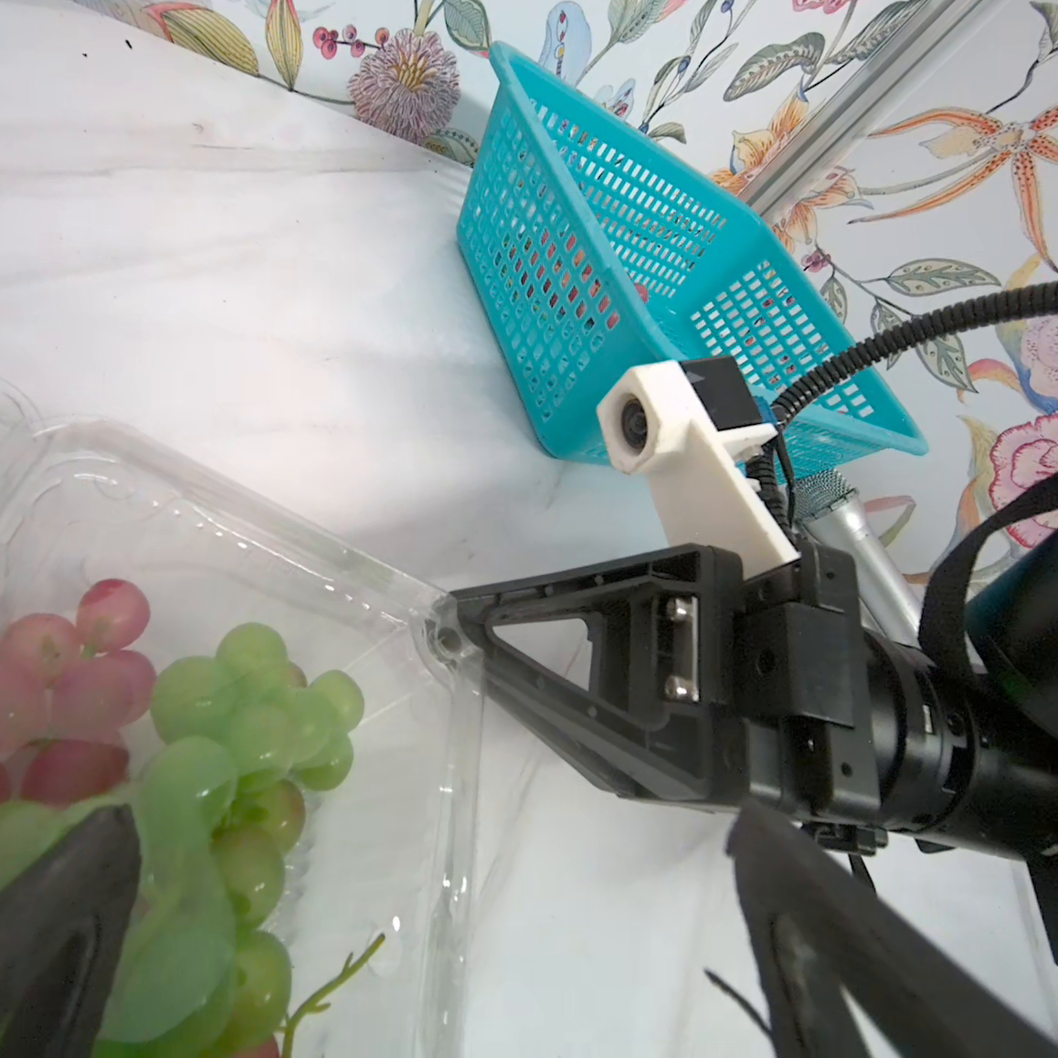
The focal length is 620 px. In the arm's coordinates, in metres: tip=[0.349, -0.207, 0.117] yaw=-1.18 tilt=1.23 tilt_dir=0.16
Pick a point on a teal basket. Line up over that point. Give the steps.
Teal basket: at (601, 310)
Spot straight below the gripper: (224, 928)
Offset right in the image ≈ 0.108 m
Offset up in the image ≈ 0.238 m
Image right, in the arm's axes = (cos(yaw), sin(yaw)) = (cos(-1.18), sin(-1.18)) = (0.381, -0.925)
Image up, in the arm's axes = (-sin(yaw), cos(yaw)) = (0.925, 0.381)
Move = offset right × image right + offset up × image up = 0.108 × (0.381, -0.925) + 0.238 × (0.925, 0.381) = (0.261, -0.009) m
Target = tip + move = (0.349, -0.207) + (0.261, -0.009) = (0.610, -0.216) m
Distance to move = √(0.261² + (-0.009)²) = 0.261 m
Lined up to begin with (within 0.02 m)? 0.261 ≥ 0.02, so no
